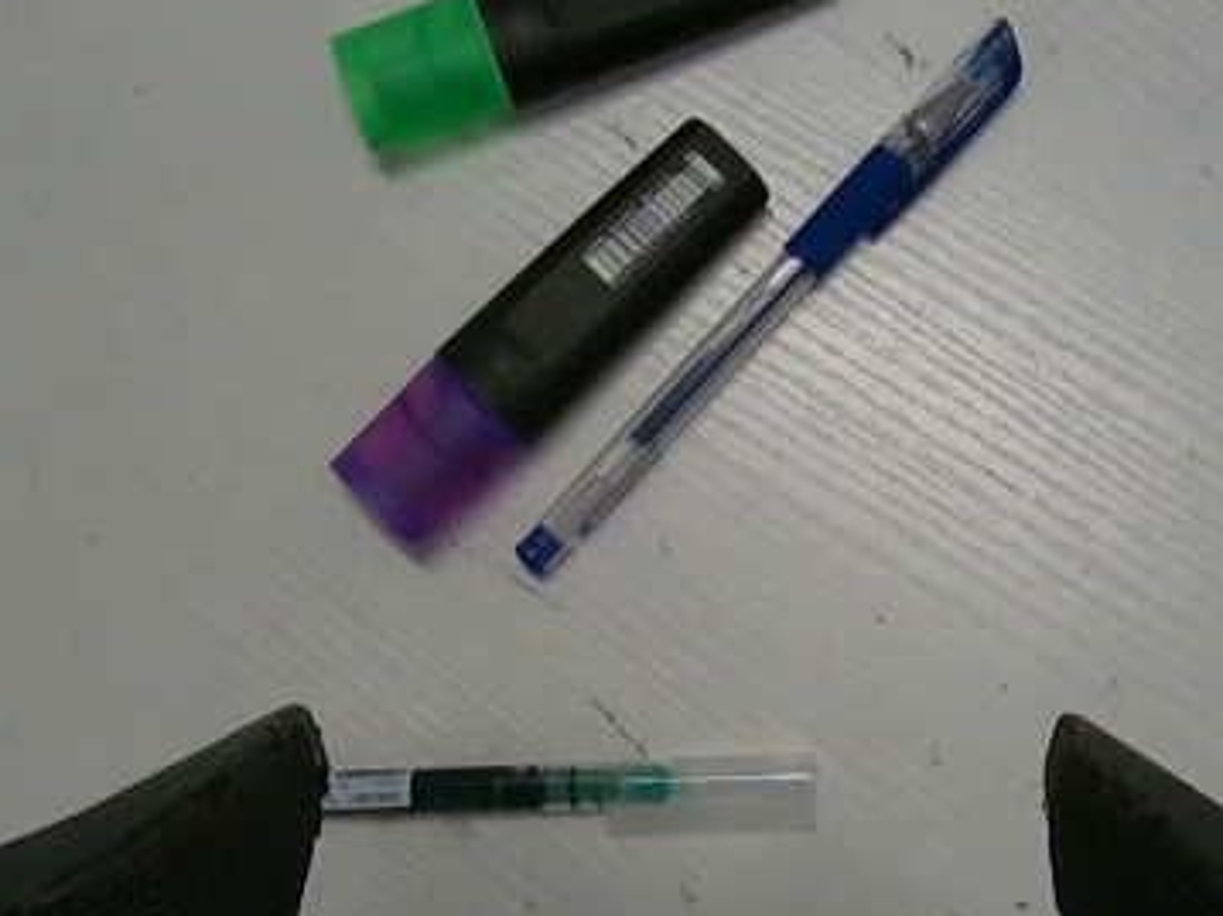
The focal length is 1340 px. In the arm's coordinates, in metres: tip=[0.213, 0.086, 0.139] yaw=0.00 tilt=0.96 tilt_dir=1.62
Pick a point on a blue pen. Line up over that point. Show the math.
Blue pen: pixel (913, 155)
Going straight down, the gripper lands at: (745, 721)
Offset right in the image ≈ 0.035 m
Offset up in the image ≈ 0.116 m
Image right, in the arm's axes = (cos(yaw), sin(yaw)) = (cos(0.00), sin(0.00)) = (1.000, 0.000)
Image up, in the arm's axes = (-sin(yaw), cos(yaw)) = (0.000, 1.000)
Move = offset right × image right + offset up × image up = 0.035 × (1.000, 0.000) + 0.116 × (0.000, 1.000) = (0.035, 0.116) m
Target = tip + move = (0.213, 0.086) + (0.035, 0.116) = (0.248, 0.202) m
Distance to move = √(0.035² + 0.116²) = 0.121 m
Already lined up (within 0.02 m)? 0.121 ≥ 0.02, so no
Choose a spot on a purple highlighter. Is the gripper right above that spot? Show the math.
Purple highlighter: pixel (524, 360)
Going straight down, the gripper lands at: (745, 721)
Offset right in the image ≈ -0.044 m
Offset up in the image ≈ 0.072 m
Image right, in the arm's axes = (cos(yaw), sin(yaw)) = (cos(0.00), sin(0.00)) = (1.000, 0.000)
Image up, in the arm's axes = (-sin(yaw), cos(yaw)) = (0.000, 1.000)
Move = offset right × image right + offset up × image up = -0.044 × (1.000, 0.000) + 0.072 × (0.000, 1.000) = (-0.044, 0.072) m
Target = tip + move = (0.213, 0.086) + (-0.044, 0.072) = (0.169, 0.158) m
Distance to move = √((-0.044)² + 0.072²) = 0.084 m
Lined up (within 0.02 m)? 0.084 ≥ 0.02, so no
